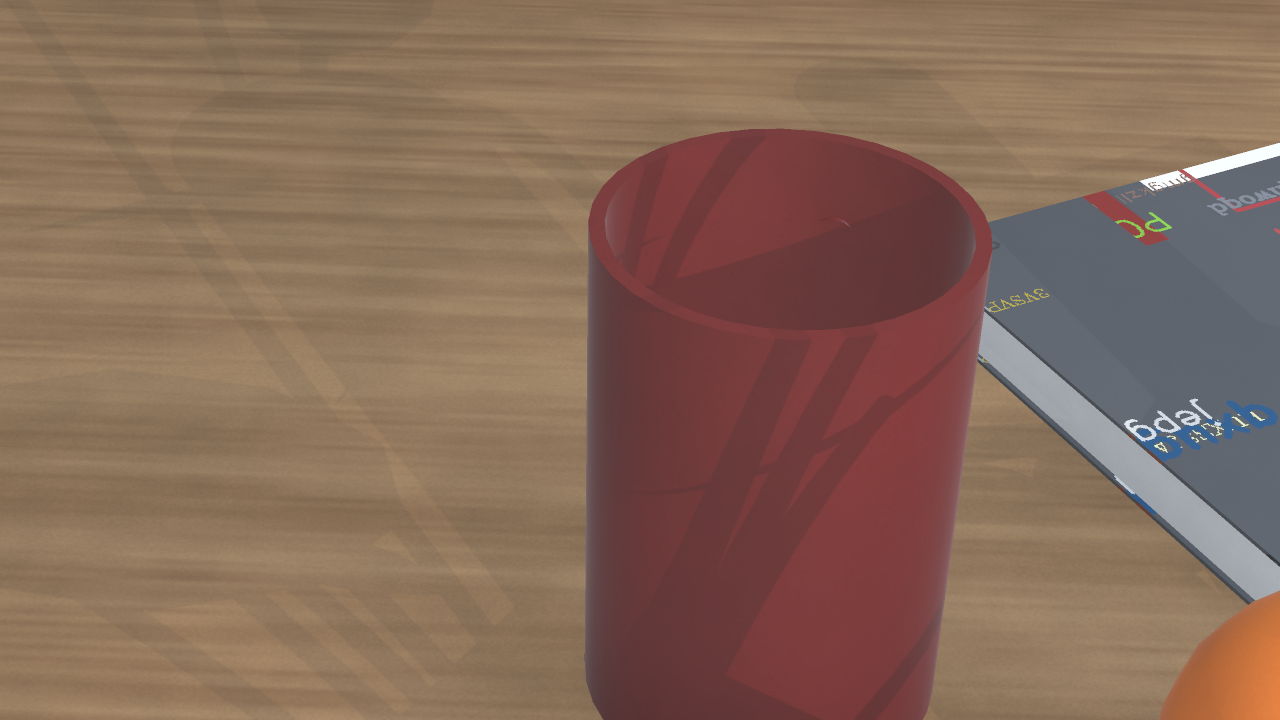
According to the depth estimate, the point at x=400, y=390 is 52.7 cm from the camera.
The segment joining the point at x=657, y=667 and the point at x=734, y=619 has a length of 2.4 cm.
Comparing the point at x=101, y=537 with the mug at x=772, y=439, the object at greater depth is the point at x=101, y=537.
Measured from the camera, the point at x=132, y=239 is 58.1 cm away.
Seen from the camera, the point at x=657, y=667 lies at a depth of 40.9 cm.
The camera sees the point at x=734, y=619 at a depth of 39.4 cm.
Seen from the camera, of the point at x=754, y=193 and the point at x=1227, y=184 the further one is the point at x=1227, y=184.
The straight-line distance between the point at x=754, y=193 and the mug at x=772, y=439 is 7.0 cm.
